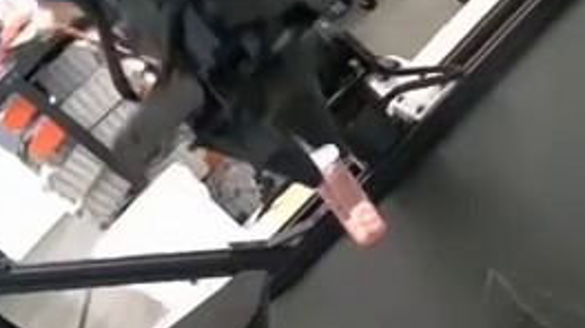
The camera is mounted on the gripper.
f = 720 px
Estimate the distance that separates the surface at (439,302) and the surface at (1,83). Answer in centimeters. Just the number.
231.1
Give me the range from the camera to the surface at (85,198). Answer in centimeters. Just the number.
263.6
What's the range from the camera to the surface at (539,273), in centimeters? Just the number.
41.0
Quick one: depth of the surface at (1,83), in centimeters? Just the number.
246.5
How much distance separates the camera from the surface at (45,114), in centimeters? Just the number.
251.9
